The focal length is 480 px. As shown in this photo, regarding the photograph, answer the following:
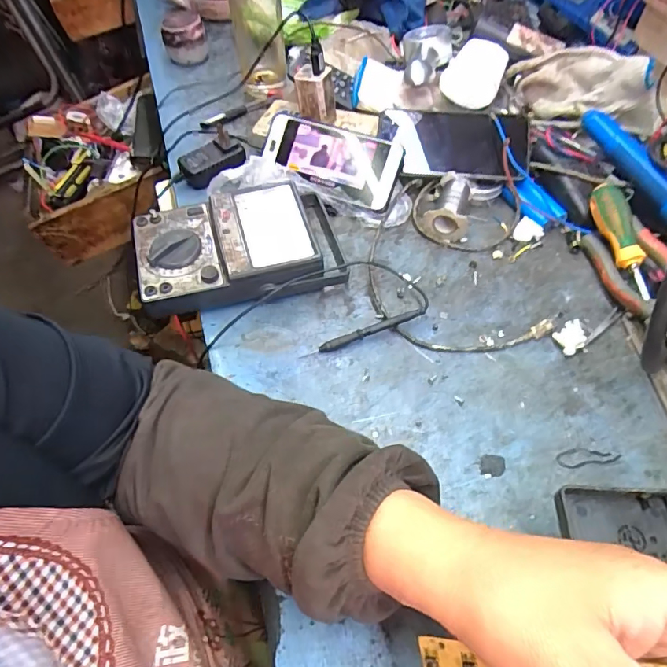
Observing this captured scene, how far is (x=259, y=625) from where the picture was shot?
0.408 m

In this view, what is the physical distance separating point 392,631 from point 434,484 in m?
0.107

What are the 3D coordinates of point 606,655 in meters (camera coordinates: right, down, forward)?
(0.104, 0.123, 0.182)

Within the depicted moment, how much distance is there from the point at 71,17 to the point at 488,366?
1.245 metres

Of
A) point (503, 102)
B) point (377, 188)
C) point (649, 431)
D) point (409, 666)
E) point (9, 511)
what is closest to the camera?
point (9, 511)

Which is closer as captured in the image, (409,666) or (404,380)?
(409,666)

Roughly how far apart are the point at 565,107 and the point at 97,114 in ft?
2.466

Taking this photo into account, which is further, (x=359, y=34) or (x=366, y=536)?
(x=359, y=34)

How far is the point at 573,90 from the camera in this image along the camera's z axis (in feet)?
1.960

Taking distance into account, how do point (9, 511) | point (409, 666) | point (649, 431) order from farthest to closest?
1. point (649, 431)
2. point (409, 666)
3. point (9, 511)

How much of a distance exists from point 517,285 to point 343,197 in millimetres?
206

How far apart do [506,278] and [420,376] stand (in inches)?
5.93

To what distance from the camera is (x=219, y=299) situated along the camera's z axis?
1.426ft

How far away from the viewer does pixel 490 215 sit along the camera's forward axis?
1.728 ft

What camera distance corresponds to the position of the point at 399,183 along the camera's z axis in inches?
20.54

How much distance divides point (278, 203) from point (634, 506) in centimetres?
40.0

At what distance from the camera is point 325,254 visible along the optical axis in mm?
501

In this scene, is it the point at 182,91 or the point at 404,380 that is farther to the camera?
the point at 182,91

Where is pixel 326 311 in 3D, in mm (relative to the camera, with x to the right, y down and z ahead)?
(-7, -21, 455)

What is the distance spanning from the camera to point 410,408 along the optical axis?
39.7 cm

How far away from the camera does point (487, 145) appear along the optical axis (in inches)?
19.80

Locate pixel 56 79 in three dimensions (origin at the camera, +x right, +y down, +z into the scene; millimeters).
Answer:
(-920, -844, 1581)

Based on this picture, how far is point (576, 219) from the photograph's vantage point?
50.0 centimetres
